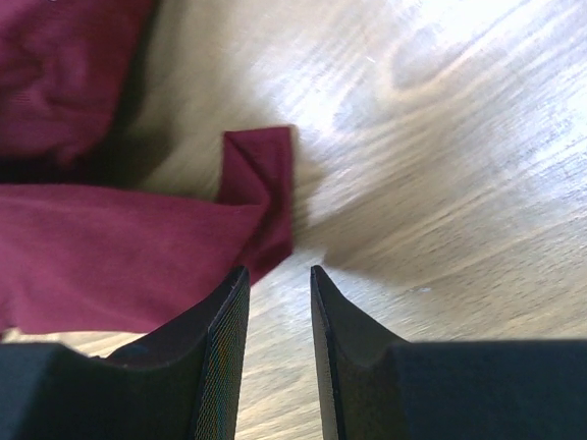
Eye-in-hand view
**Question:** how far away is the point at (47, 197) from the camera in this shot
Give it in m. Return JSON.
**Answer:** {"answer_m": 0.124}

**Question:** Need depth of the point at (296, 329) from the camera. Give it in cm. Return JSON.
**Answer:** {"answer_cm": 17.2}

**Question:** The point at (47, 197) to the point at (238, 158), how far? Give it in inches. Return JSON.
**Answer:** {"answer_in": 2.5}

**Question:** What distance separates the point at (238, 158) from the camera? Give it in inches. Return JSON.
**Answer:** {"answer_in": 5.9}

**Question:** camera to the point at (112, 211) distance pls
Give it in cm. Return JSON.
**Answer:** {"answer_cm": 13.3}

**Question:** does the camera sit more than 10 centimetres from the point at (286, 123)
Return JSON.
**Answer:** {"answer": true}

